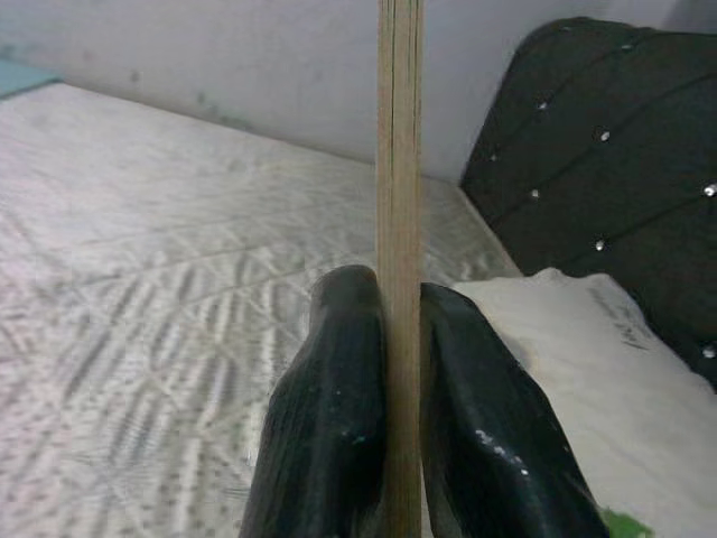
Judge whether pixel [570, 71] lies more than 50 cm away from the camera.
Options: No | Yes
Yes
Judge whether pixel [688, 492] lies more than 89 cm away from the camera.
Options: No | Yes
No
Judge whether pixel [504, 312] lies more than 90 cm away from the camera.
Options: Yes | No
No
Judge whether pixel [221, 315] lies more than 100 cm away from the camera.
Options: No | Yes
No
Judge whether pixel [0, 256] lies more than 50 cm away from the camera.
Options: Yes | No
Yes
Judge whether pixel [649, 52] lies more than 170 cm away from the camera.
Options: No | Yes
No
